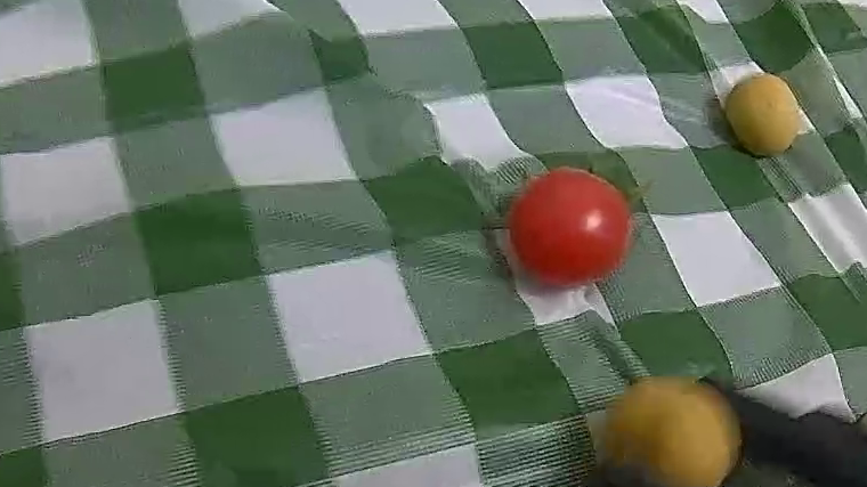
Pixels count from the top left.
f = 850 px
<question>If the red cherry tomato at [572, 219] stays put, which way does the green checked cloth at [53, 49] go to reach it, right or left? Return JSON.</question>
<answer>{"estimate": "right"}</answer>
<question>Can you confirm whether the red cherry tomato at [572, 219] is narrower than 5 cm? Return JSON.</question>
<answer>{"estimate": true}</answer>
<question>If the robot picked up the red cherry tomato at [572, 219], which way would it have to carry it in the image to reach the green checked cloth at [53, 49], down or up? Return JSON.</question>
<answer>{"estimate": "up"}</answer>
